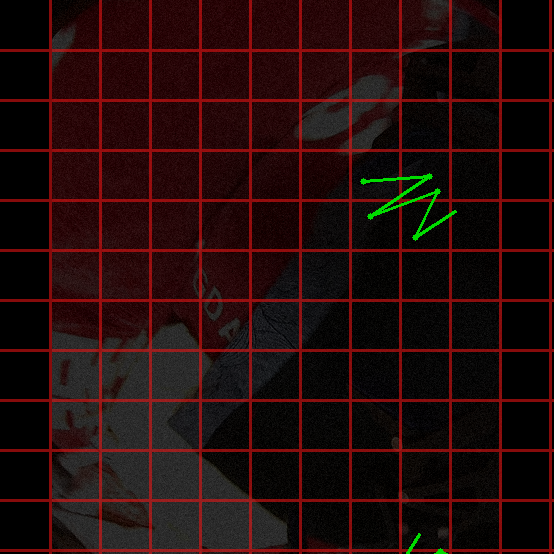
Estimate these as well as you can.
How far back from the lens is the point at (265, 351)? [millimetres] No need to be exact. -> 173 mm
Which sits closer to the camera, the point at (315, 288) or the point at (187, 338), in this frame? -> the point at (315, 288)
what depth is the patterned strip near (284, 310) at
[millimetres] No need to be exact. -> 172 mm
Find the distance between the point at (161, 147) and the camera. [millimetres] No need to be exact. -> 107 mm
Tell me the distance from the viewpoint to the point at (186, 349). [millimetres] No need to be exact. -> 226 mm
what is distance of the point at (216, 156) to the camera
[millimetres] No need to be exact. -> 139 mm
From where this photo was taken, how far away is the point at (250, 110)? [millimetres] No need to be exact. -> 123 mm
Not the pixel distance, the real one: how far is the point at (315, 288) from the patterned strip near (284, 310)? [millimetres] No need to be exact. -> 31 mm
